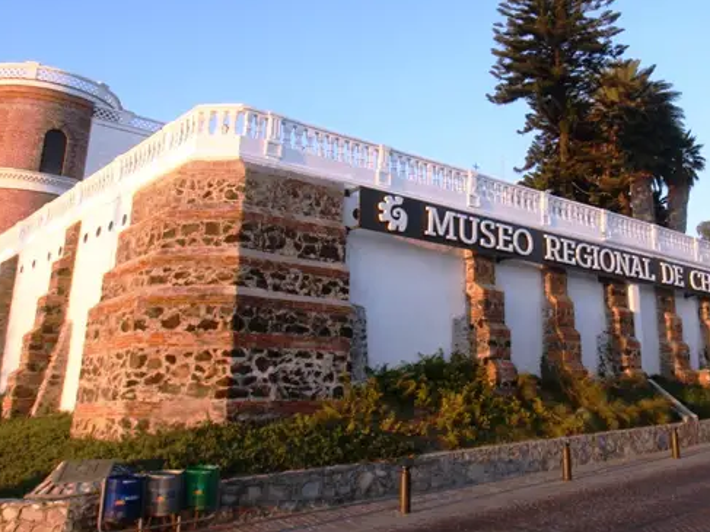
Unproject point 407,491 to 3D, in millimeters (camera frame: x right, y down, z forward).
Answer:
(1018, 3962, 12105)

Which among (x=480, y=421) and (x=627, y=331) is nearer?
(x=480, y=421)

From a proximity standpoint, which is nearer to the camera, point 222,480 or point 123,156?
point 222,480

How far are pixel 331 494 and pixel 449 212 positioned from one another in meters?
8.42

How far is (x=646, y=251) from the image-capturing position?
24581 mm

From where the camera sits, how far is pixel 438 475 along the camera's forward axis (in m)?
14.0

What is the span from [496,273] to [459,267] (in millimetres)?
1451

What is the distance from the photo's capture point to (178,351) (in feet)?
48.6

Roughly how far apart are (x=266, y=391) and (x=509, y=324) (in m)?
7.95

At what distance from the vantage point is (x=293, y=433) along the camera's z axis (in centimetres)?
1398

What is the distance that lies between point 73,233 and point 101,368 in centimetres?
768

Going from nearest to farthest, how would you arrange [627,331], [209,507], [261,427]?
1. [209,507]
2. [261,427]
3. [627,331]

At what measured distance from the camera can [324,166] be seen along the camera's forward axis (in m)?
16.9

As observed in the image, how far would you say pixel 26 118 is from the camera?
4038 cm

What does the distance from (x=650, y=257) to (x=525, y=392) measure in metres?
10.2

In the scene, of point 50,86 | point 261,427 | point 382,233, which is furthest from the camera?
point 50,86

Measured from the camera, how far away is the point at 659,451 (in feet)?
58.2

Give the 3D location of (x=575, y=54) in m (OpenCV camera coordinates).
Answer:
(11.56, -11.17, 32.91)

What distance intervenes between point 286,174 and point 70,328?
338 inches

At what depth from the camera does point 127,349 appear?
50.5 feet

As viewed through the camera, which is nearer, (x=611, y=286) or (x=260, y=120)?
(x=260, y=120)

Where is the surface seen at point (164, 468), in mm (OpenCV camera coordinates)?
(-3025, 3356, 12422)

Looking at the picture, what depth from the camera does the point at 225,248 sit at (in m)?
15.3
